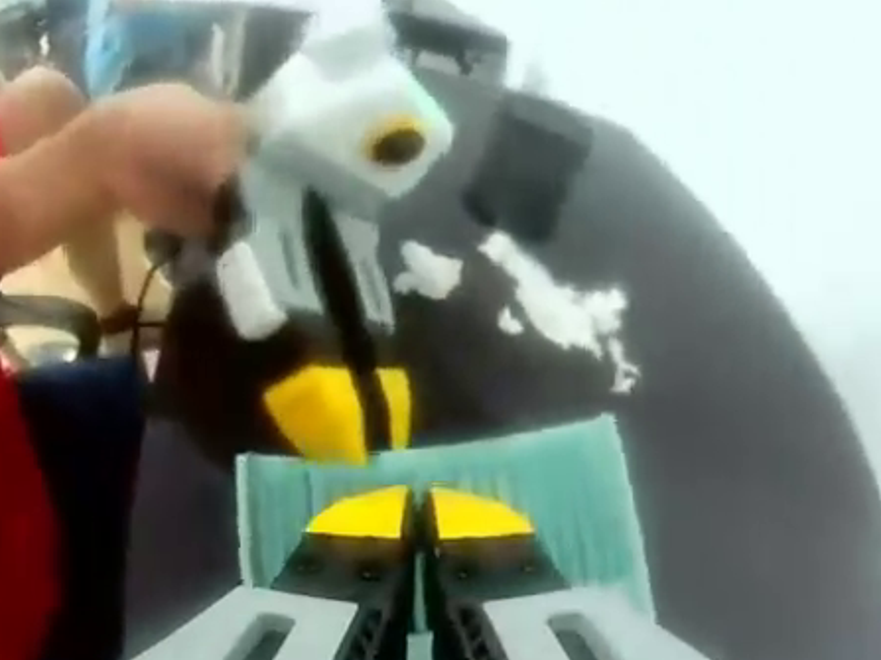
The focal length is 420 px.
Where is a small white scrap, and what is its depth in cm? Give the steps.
Location: (432, 274)
Opposite edges: (406, 267), (460, 279)
Span in the image = sqrt((460 - 406)^2 + (279 - 267)^2) = 55 px
Real span: about 3.5 cm
Distance = focal length * real span / span in the image = 420 * 3.5 / 55 = 26.7 cm
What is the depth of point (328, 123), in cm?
14.9
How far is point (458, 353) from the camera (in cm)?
24.2
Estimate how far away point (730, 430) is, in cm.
24.8
